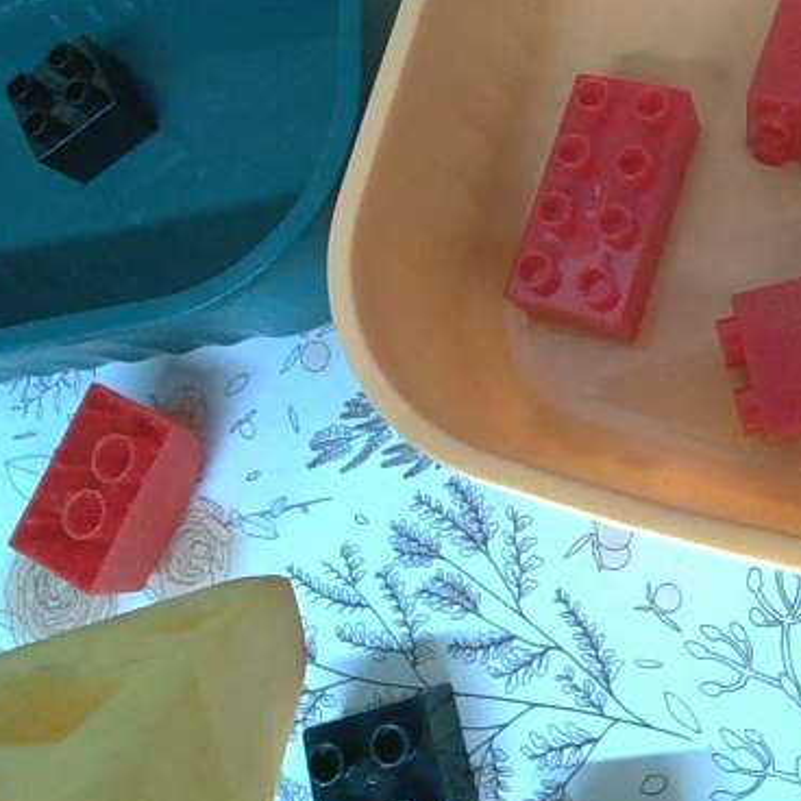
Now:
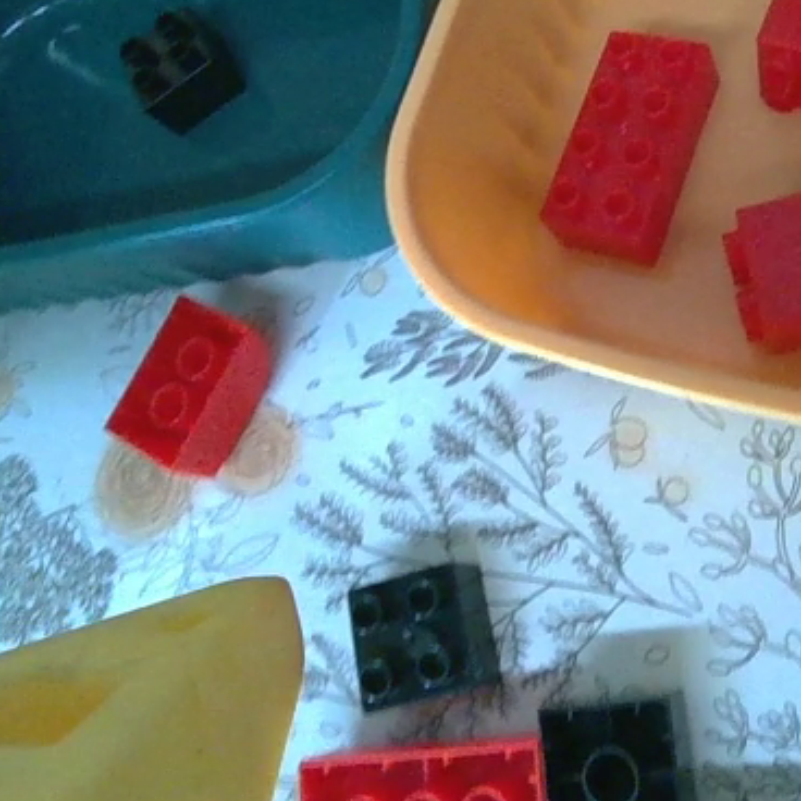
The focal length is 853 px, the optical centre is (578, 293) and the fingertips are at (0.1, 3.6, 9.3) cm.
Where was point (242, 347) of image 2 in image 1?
[168, 443]
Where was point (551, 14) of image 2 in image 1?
[511, 58]
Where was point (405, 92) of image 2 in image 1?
[348, 165]
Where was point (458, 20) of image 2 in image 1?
[407, 80]
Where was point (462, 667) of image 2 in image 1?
out of view
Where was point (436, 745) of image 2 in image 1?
out of view
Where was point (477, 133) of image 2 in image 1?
[430, 209]
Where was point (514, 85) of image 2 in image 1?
[471, 146]
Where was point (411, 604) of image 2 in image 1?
[376, 752]
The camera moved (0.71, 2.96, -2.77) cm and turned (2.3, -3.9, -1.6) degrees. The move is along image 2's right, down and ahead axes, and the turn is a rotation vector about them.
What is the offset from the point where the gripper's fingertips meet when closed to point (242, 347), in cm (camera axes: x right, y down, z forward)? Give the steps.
Match in image 1: (168, 443)
Lens distortion: small
Without the rotation = (168, 443) rotated by (-2.3, 3.9, 1.6) degrees = (230, 463)
Parallax in y = 463 - 347 = 116 px
Pixels from centre = 463 - 293 = 170 px
Depth = (focal length * move down - pixels from centre * move ahead) / parallax = (853 * 2.96 - 170 * (-2.77)) / 116 = (2524.88 - (-470.9)) / 116 = 2995.78 / 116 = 25.8 cm
Right of the camera = (x - centre x) * depth / focal length = (242 - 578) * 25.8 / 853 = -10.2 cm
Down from the camera = (y - centre y) * depth / focal length = (347 - 293) * 25.8 / 853 = 1.6 cm
From the fingertips = (right, down, depth) - fingertips = (-10.2, 1.6, 25.8) - (0.1, 3.6, 9.3) = (-10.3, -2.0, 16.5) cm
Is that point where the fingertips would close? no
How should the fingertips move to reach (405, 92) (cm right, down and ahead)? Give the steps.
Match in image 1: (348, 165)
Lens distortion: small
Without the rotation = (348, 165) rotated by (-2.3, 3.9, 1.6) degrees = (413, 196)
Parallax in y = 196 - 92 = 104 px
Pixels from centre = 196 - 293 = -97 px
Depth = (focal length * move down - pixels from centre * move ahead) / parallax = (853 * 2.96 - (-97) * (-2.77)) / 104 = (2524.88 - 268.69) / 104 = 2256.19 / 104 = 21.7 cm
Right of the camera = (x - centre x) * depth / focal length = (405 - 578) * 21.7 / 853 = -4.4 cm
Down from the camera = (y - centre y) * depth / focal length = (92 - 293) * 21.7 / 853 = -5.1 cm
From the fingertips = (right, down, depth) - fingertips = (-4.4, -5.1, 21.7) - (0.1, 3.6, 9.3) = (-4.5, -8.7, 12.4) cm
Is that point where the fingertips would close? no
